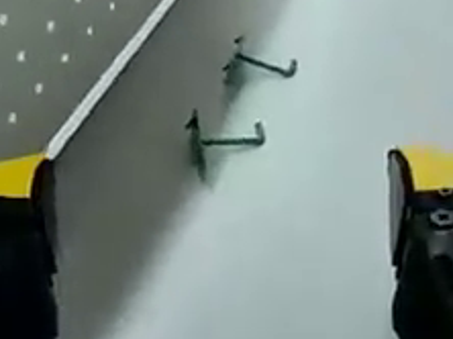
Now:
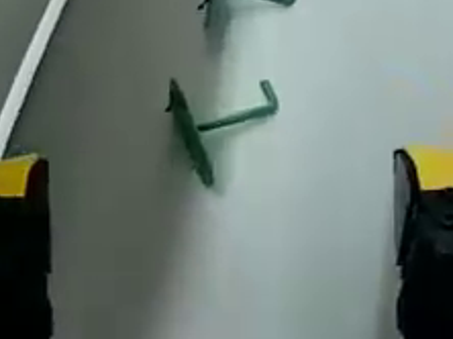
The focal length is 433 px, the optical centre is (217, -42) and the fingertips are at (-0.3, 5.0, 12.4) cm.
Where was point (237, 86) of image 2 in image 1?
[238, 130]
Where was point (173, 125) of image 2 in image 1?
[188, 142]
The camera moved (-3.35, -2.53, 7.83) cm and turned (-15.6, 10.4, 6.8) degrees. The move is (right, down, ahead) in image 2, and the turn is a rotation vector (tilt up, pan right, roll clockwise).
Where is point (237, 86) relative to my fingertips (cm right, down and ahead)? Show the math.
In image 1: (238, 130)
Lens distortion: large, but it mostly cancels out here
With the camera's turn undone = (238, 130) rotated by (15.6, -10.4, -6.8) degrees = (172, 6)
Disparity in y = 6 - 86 = -80 px
Pixels from centre = 6 - (-42) = 48 px
Depth = (focal length * move down - pixels from centre * move ahead) / disparity = (433 * (-2.53) - 48 * 7.83) / (-80) = (-1095.49 - 375.84) / (-80) = -1471.33 / (-80) = 18.4 cm
Right of the camera ≈ 0.9 cm
Down from the camera ≈ 5.7 cm
From the fingertips = (right, down, depth) - fingertips = (0.9, 5.7, 18.4) - (-0.3, 5.0, 12.4) = (1.2, 0.7, 6.0) cm
Between the fingers? no
